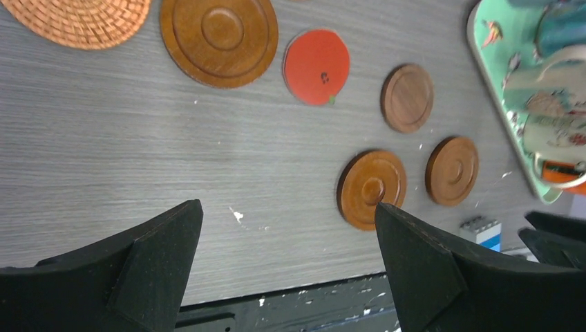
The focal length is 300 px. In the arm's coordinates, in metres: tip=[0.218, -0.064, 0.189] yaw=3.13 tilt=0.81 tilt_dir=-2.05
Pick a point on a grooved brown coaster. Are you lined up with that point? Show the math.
Grooved brown coaster: pixel (408, 88)
Where the gripper would land if it went straight down: (214, 158)
Gap right in the image ≈ 0.251 m
Gap up in the image ≈ 0.082 m
Image right, in the arm's axes = (cos(yaw), sin(yaw)) = (cos(3.13), sin(3.13)) = (-1.000, 0.012)
Image up, in the arm's axes = (-sin(yaw), cos(yaw)) = (-0.012, -1.000)
Move = gap right × image right + gap up × image up = 0.251 × (-1.000, 0.012) + 0.082 × (-0.012, -1.000) = (-0.252, -0.079) m
New position = tip + move = (0.218, -0.064) + (-0.252, -0.079) = (-0.034, -0.143) m
Length of the move = √((-0.252)² + (-0.079)²) = 0.264 m
Lined up (within 0.02 m)? 0.264 ≥ 0.02, so no
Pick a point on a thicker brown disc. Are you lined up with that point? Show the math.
Thicker brown disc: pixel (455, 162)
Where the gripper would land if it went straight down: (214, 158)
Gap right in the image ≈ 0.363 m
Gap up in the image ≈ -0.025 m
Image right, in the arm's axes = (cos(yaw), sin(yaw)) = (cos(3.13), sin(3.13)) = (-1.000, 0.012)
Image up, in the arm's axes = (-sin(yaw), cos(yaw)) = (-0.012, -1.000)
Move = gap right × image right + gap up × image up = 0.363 × (-1.000, 0.012) + (-0.025) × (-0.012, -1.000) = (-0.363, 0.029) m
New position = tip + move = (0.218, -0.064) + (-0.363, 0.029) = (-0.145, -0.035) m
Length of the move = √((-0.363)² + 0.029²) = 0.364 m
Lined up (within 0.02 m)? 0.364 ≥ 0.02, so no
